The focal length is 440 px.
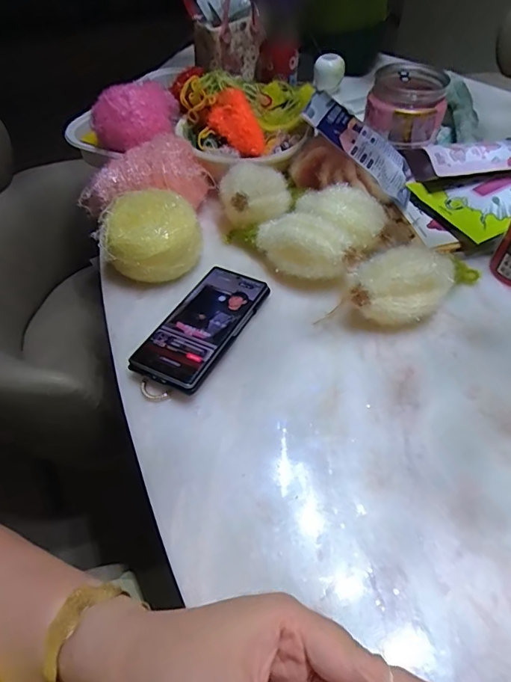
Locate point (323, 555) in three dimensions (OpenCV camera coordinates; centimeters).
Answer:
(5.2, 16.3, 33.5)

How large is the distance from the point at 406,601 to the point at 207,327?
0.288m

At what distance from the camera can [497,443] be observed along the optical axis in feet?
1.268

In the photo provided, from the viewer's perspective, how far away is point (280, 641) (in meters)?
0.196

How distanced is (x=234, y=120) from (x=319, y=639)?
0.573 m

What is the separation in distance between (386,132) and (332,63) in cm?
30.9

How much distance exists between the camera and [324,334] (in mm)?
470

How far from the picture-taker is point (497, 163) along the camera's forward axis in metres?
0.564

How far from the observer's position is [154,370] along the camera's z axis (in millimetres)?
423

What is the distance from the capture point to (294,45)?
0.673m

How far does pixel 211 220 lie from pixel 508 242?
14.37 inches

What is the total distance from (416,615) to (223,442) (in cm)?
19.5

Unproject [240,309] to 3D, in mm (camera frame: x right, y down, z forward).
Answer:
(-15, -34, 467)

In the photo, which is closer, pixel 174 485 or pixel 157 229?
pixel 174 485

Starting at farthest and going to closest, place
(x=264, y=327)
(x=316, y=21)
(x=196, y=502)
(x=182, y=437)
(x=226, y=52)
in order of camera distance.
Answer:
1. (x=226, y=52)
2. (x=316, y=21)
3. (x=264, y=327)
4. (x=182, y=437)
5. (x=196, y=502)

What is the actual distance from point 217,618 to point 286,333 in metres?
0.307

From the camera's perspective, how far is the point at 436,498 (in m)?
0.360

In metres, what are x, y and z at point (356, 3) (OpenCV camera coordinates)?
(0.177, -0.591, 0.771)

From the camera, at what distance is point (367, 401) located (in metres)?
0.415

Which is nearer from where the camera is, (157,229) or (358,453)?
(358,453)

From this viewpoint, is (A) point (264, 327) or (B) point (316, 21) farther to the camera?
(B) point (316, 21)

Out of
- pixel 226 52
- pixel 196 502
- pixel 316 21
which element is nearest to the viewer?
pixel 196 502

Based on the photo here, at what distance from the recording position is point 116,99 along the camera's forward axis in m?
0.614
